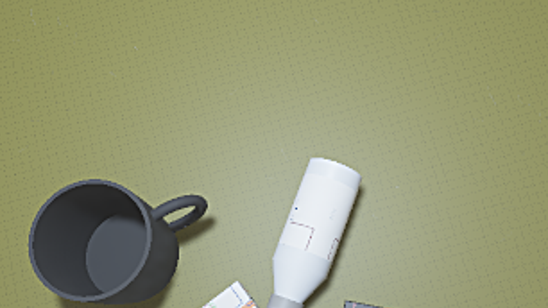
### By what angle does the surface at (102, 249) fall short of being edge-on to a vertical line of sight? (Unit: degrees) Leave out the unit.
90

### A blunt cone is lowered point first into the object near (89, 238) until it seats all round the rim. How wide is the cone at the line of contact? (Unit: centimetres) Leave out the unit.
9

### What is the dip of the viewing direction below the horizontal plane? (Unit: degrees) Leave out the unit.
72

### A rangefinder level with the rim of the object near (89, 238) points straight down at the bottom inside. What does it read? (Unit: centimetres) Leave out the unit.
9

